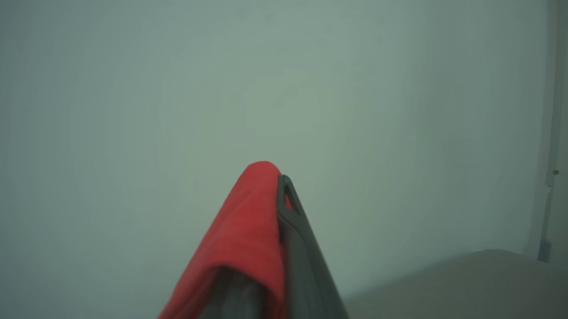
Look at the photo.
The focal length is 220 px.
How far from the camera would you say the spot at (74,231) is? (Unit: m) Number only. 0.370
How far away does the spot at (73,282) sit from the point where this was shot? (Unit: m) Number only. 0.386
I'm trying to figure out how much farther back the spot at (467,202) is than the spot at (426,28). Any idea? (Unit: m) Number only. 0.185
Could you estimate how far the spot at (131,194) is from the camera? (Unit: m) Number only. 0.386
Say how far the spot at (74,231) is from the spot at (426,28). (Unit: m) Number only. 0.841
What depth does the camera see the spot at (412,206) at? (Unit: m) Number only. 0.598
Work out how far the spot at (387,179) is from the camera's viewpoint. (Unit: m) Number only. 0.548
In the actual world, the spot at (412,206) is how far from the spot at (131,194)? (Unit: m) Number only. 0.664
